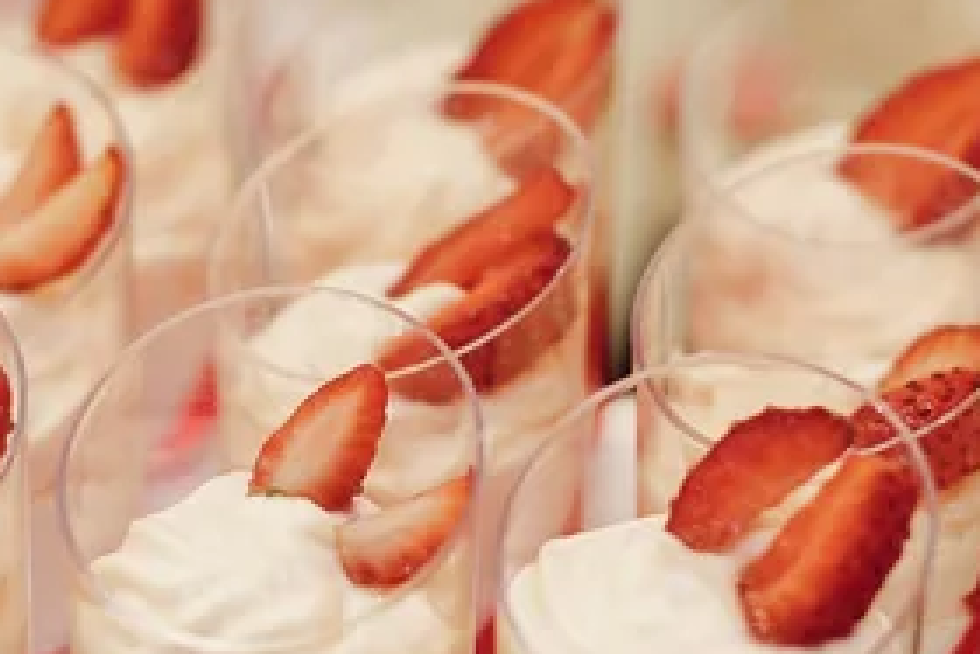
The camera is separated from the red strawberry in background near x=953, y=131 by 63.5 cm.
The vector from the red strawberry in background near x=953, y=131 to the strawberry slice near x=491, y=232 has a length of 7.0 cm.
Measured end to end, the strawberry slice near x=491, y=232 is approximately 2.8 cm.
